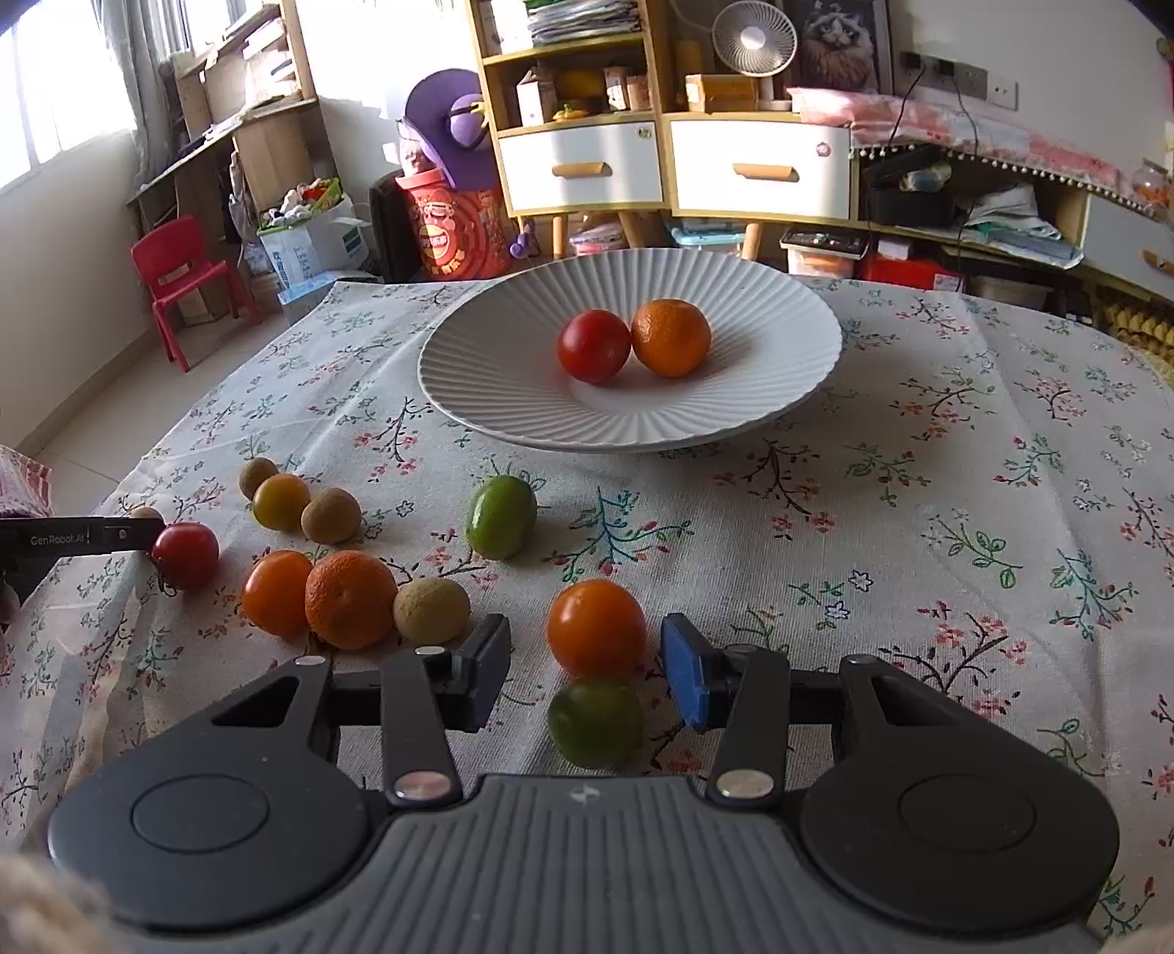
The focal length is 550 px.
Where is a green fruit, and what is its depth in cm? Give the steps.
Position in the image: (503, 511)
Edge pixels: (492, 559), (512, 475)
Size in pixels = sqrt((512 - 492)^2 + (559 - 475)^2) = 86 px
Physical size ≈ 3.3 cm
Depth = focal length * physical size / size in pixels = 550 * 3.3 / 86 = 21.1 cm
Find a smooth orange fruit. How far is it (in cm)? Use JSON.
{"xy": [275, 588], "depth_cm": 18.7}
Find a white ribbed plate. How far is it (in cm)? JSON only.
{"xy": [491, 369], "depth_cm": 26.9}
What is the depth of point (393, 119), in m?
1.267
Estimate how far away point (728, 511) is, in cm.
20.4
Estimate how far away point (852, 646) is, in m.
0.154
